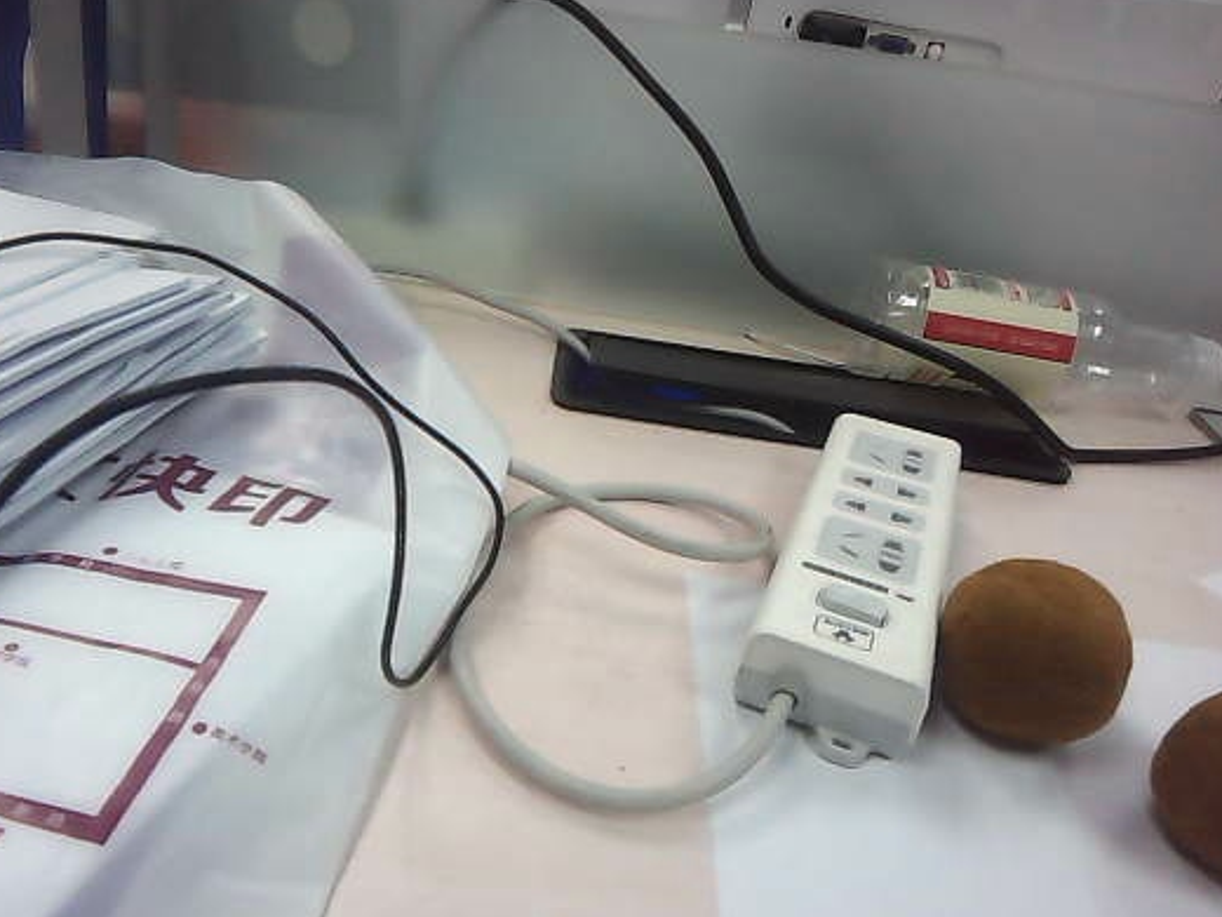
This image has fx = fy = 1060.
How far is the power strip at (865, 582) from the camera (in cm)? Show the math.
Actual size ≈ 5.4 cm
Edge pixels: (781, 556), (940, 606)
Size in pixels = sqrt((940 - 781)^2 + (606 - 556)^2) = 167 px
Depth = focal length * actual size / size in pixels = 1060 * 5.4 / 167 = 34.3 cm
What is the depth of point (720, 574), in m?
0.42
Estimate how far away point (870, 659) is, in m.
0.33
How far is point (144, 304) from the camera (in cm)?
36.4
